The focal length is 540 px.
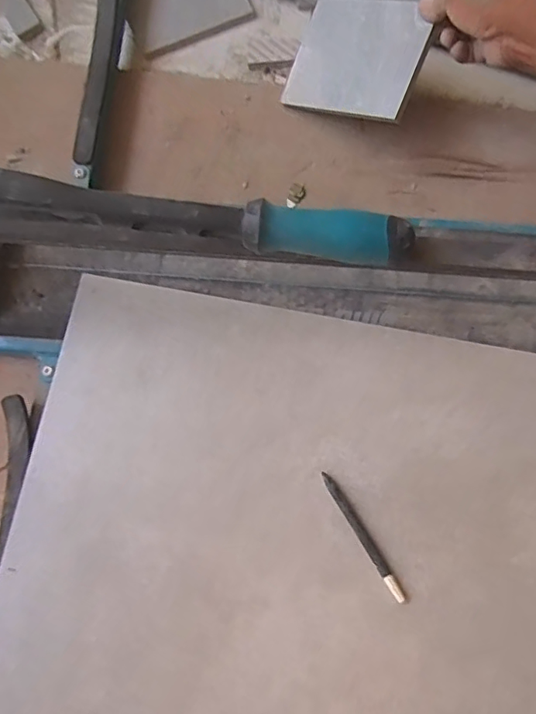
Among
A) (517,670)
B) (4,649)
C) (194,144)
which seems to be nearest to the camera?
(517,670)

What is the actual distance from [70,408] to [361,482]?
277mm

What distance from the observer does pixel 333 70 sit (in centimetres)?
58.5

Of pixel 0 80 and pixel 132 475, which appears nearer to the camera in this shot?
pixel 132 475

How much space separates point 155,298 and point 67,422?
5.58 inches

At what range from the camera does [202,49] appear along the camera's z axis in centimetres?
66.7

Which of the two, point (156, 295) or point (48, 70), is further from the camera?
point (48, 70)

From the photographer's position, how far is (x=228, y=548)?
483 mm

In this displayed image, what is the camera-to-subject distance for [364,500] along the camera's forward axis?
18.64 inches

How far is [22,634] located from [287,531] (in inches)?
9.44

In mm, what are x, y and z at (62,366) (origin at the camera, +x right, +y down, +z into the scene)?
(-189, 11, 533)

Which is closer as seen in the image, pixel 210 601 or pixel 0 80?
pixel 210 601

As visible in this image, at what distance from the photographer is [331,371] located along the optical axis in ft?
1.670

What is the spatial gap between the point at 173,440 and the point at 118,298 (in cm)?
15.0

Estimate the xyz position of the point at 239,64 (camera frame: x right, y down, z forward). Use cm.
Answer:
(-2.8, -33.8, 65.6)

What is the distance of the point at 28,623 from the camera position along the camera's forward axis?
477 mm

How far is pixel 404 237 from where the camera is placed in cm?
39.8

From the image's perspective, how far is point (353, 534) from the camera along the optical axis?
1.532 ft

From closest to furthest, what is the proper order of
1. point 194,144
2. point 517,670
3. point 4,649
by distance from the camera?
point 517,670 < point 4,649 < point 194,144

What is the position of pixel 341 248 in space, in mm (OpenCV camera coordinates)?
(58, -81, 409)

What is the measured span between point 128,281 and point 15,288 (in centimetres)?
11.2

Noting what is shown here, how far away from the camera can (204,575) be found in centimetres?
47.7

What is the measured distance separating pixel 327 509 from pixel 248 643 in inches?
5.19
